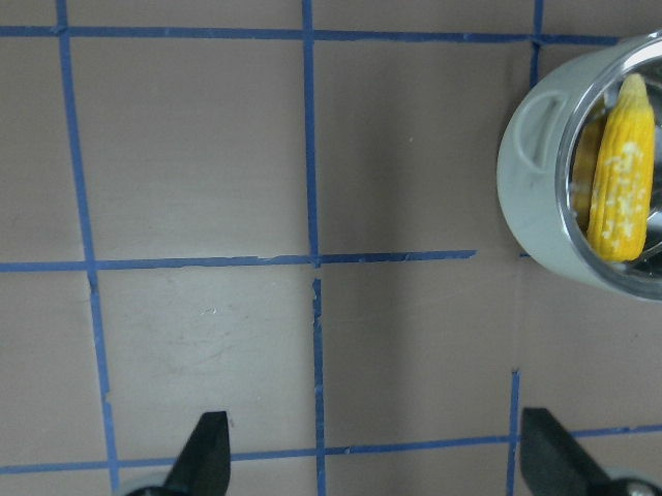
Depth-wise, of the spot at pixel column 581, row 298 and the spot at pixel column 235, row 80, the nearer is the spot at pixel column 235, row 80.
The Euclidean distance from the spot at pixel column 591, row 104 to the spot at pixel column 278, row 430 measures 464 millimeters.
From the viewpoint of this photo, the spot at pixel column 561, row 437 is 125 millimeters away.
